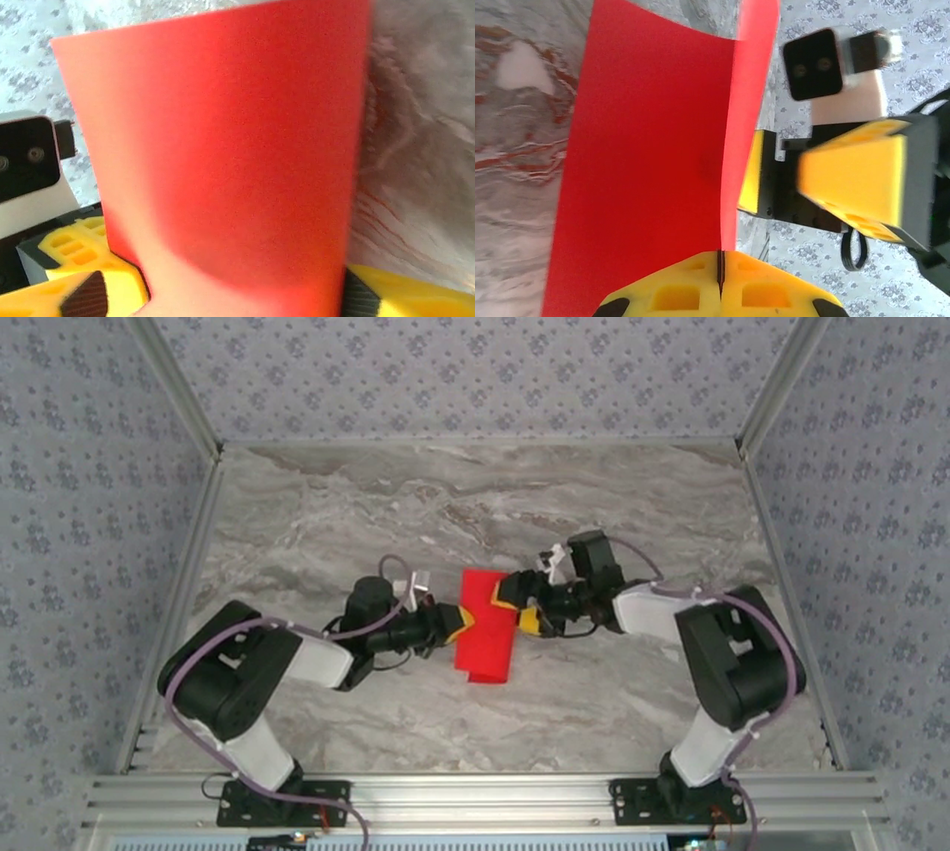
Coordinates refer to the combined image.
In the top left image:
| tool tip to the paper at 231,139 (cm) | 4.4 |
